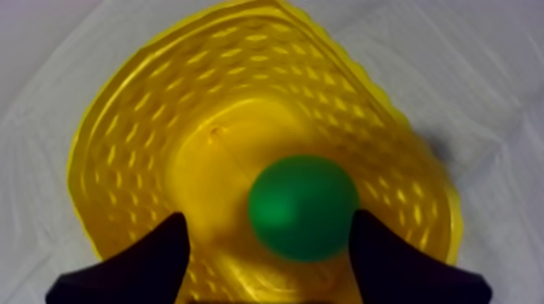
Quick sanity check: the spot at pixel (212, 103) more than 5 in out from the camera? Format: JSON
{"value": true}

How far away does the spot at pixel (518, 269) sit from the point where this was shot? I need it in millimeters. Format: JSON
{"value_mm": 206}

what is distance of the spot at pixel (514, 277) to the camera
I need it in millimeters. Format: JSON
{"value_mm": 205}

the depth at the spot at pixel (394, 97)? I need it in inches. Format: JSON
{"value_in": 10.1}

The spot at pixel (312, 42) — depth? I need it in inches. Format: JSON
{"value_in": 7.2}

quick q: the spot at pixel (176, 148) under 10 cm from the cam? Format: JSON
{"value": false}

